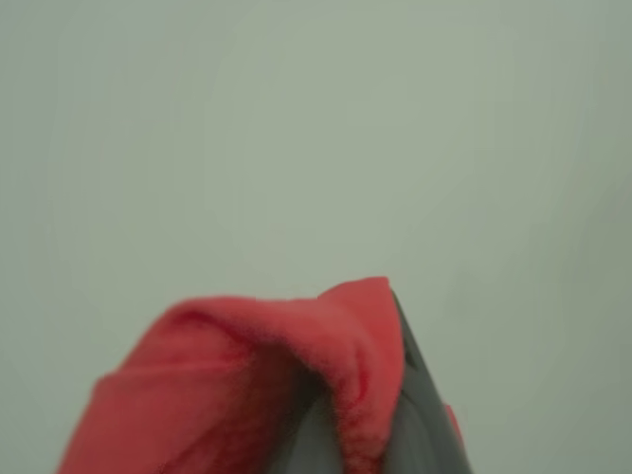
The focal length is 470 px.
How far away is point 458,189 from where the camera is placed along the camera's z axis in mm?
510

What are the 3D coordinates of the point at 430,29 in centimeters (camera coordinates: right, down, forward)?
(12.2, -21.8, 49.6)

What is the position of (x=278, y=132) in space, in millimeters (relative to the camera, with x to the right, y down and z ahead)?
(-35, -100, 459)

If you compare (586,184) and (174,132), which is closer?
(174,132)

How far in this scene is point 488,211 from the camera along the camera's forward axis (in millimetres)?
517

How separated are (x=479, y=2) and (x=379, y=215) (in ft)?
0.839

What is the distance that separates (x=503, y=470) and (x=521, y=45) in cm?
50.4

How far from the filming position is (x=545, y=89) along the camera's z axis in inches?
20.42

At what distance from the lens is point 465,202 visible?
20.17 inches

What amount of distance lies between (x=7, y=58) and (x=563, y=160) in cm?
56.2

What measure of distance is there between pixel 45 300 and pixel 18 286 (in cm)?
2.5

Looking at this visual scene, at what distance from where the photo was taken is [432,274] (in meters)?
0.510

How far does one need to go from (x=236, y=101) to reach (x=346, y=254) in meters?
0.180

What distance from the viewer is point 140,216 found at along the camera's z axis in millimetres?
453

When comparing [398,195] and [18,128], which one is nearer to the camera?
[18,128]

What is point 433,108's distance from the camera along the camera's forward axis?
1.647 ft

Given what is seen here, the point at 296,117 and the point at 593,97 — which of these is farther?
the point at 593,97

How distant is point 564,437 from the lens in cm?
56.9

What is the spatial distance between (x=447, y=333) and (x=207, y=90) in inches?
14.12

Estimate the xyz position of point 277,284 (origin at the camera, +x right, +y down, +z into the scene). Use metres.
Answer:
(-0.038, 0.048, 0.472)

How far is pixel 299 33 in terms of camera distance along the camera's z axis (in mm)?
472
